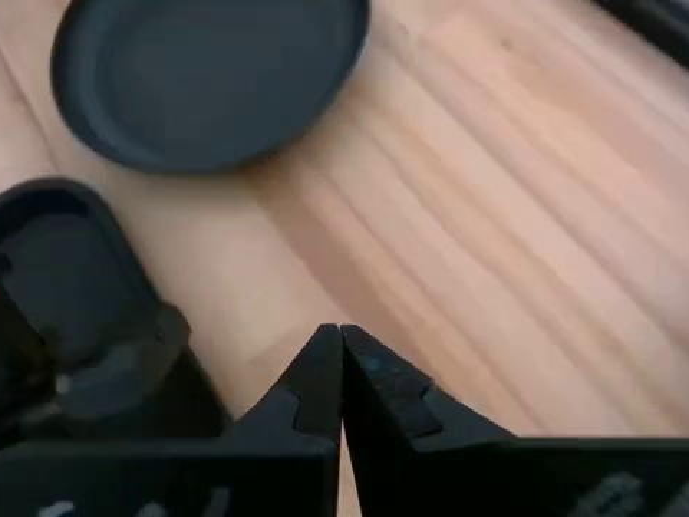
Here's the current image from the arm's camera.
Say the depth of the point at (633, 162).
about 30.4 centimeters
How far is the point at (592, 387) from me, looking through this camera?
about 26.3 centimeters
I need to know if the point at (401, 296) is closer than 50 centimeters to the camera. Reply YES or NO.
YES
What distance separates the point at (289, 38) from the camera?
about 36.0 centimeters
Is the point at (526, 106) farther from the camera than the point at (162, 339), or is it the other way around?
the point at (526, 106)
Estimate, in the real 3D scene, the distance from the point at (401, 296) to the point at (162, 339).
about 15.0 centimeters
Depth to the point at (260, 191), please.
about 32.5 centimeters
